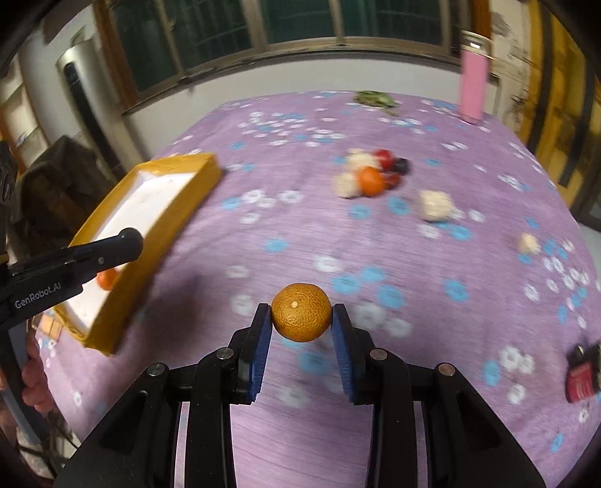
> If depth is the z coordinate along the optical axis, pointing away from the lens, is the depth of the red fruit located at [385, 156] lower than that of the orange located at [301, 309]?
no
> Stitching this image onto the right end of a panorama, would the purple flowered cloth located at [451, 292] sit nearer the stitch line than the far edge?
no
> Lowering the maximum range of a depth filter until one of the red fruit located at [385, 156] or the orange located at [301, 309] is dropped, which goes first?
the red fruit
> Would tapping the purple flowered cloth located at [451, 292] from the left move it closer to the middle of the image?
no
